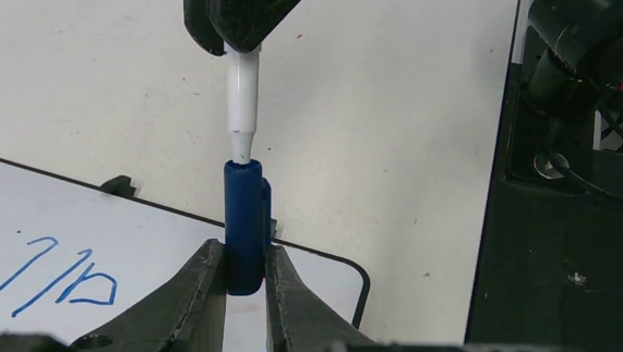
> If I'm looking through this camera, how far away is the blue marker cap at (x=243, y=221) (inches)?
5.4 in
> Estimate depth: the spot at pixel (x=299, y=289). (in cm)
10.2 cm
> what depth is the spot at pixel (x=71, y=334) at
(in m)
0.279 m
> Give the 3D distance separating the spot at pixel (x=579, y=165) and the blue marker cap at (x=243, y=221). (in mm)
413 mm
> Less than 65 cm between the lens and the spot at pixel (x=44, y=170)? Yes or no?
Yes
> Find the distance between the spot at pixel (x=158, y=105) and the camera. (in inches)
20.3 in
